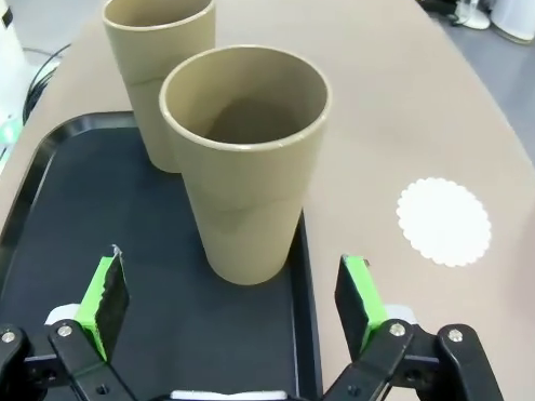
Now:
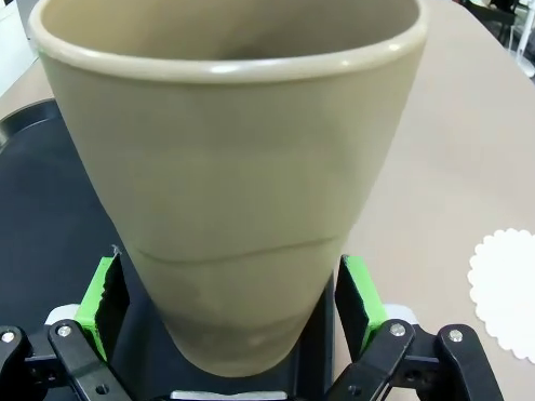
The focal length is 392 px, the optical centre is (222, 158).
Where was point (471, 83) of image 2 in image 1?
[405, 66]
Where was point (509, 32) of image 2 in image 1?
out of view
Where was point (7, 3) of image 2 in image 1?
[6, 26]
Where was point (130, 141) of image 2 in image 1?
[224, 169]
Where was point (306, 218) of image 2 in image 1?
[286, 188]
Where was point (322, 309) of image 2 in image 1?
[300, 239]
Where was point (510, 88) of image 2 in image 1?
[439, 65]
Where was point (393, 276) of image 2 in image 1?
[345, 216]
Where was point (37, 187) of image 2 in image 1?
[90, 185]
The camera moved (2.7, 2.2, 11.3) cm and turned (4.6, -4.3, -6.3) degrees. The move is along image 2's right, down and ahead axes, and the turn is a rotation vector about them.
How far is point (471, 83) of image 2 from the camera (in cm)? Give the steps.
In image 1: (405, 66)
Lens distortion: too large to triangulate
Estimated depth ~ 35.2 cm
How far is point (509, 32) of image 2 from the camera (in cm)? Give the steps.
In image 1: out of view, so can't triangulate
Estimated depth ~ 203.2 cm
